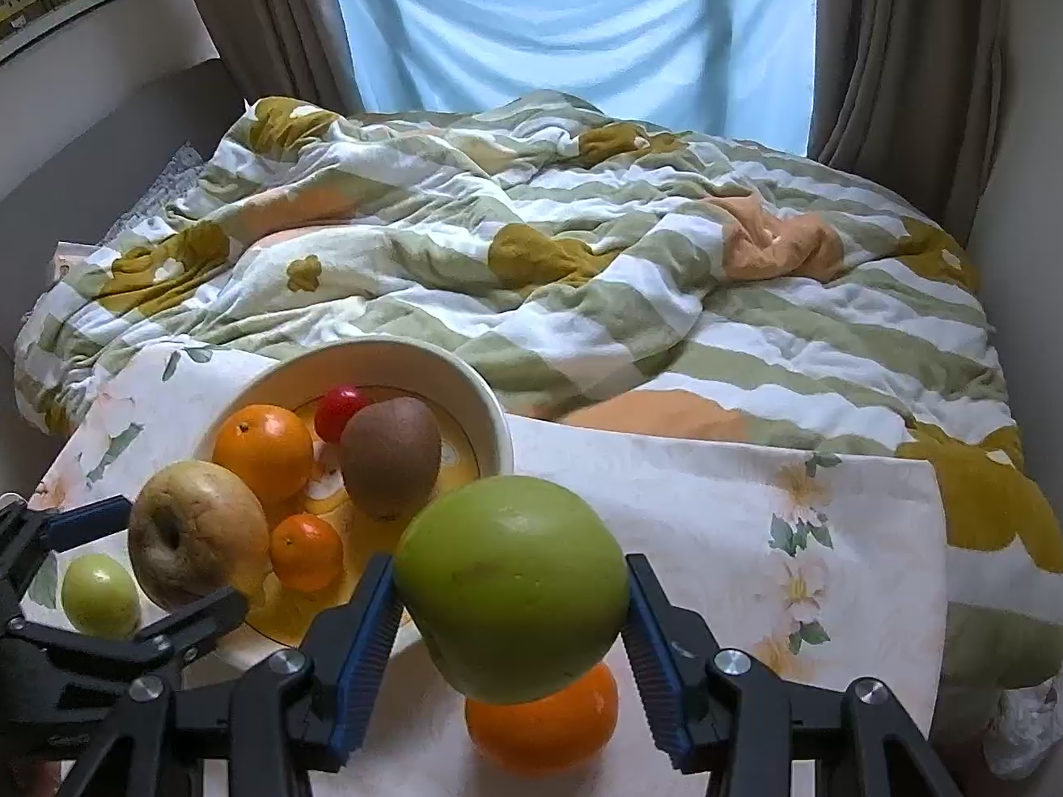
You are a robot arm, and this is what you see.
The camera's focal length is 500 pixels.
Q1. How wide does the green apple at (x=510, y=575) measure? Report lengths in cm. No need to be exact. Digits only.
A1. 4

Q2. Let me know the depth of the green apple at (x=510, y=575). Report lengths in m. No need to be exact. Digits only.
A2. 0.09

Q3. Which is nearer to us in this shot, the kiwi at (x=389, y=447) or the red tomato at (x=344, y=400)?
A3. kiwi

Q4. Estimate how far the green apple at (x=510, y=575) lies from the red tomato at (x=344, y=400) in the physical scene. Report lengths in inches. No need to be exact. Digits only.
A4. 8

